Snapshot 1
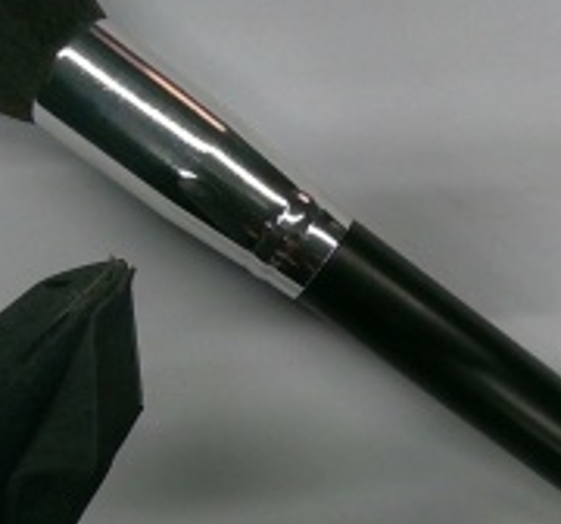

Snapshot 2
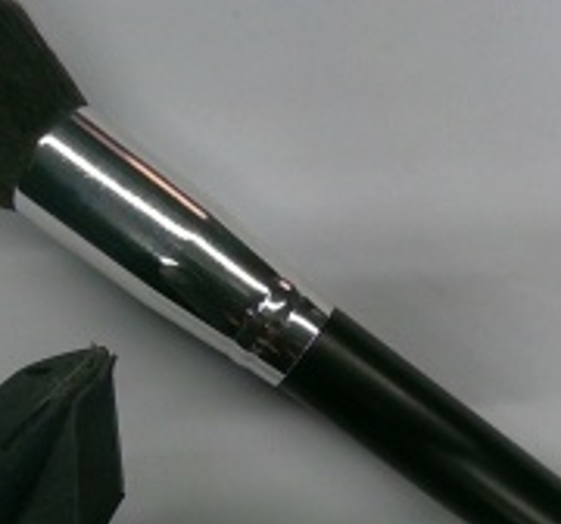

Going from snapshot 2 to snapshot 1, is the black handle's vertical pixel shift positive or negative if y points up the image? positive
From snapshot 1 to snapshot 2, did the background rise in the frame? no
